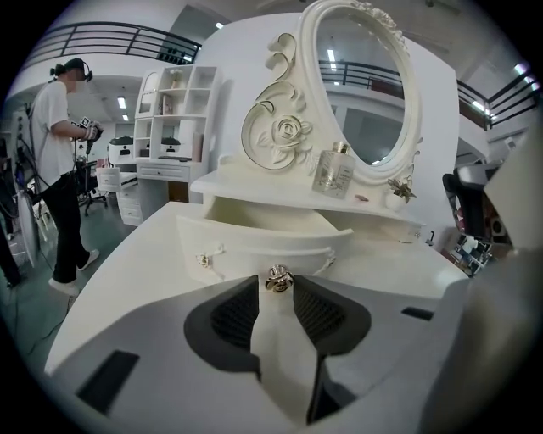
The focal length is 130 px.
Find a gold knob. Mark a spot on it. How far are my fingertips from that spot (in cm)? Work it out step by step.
Where the fingertips would meet: at (281, 274), depth ≈ 11.0 cm
Gold knob: at (277, 279), depth ≈ 11.0 cm
Ahead = object depth − fingertip depth = 11.0 − 11.0 = 0.0 cm
Right of the fingertips ≈ -0.3 cm
Down from the fingertips ≈ 0.5 cm
Distance = √(ahead² + right² + down²) = √(0.0² + (-0.3)² + 0.5²) = 0.6 cm
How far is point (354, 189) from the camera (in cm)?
31.5
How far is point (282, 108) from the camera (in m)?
0.209
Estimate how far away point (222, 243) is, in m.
0.094
